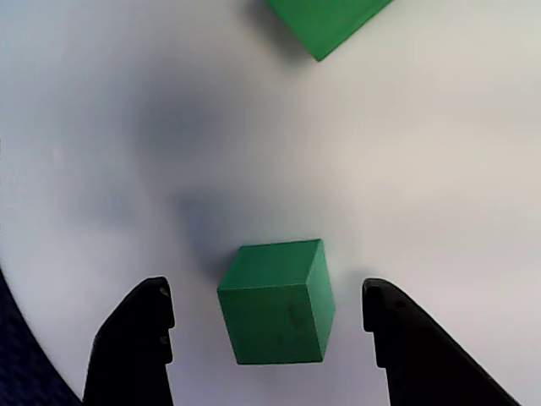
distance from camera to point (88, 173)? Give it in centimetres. 11.5
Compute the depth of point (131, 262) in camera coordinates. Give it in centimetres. 12.2
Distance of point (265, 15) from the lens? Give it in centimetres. 9.2
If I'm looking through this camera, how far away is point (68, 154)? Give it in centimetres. 11.4
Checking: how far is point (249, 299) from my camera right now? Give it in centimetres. 9.2
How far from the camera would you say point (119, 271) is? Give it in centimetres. 12.4
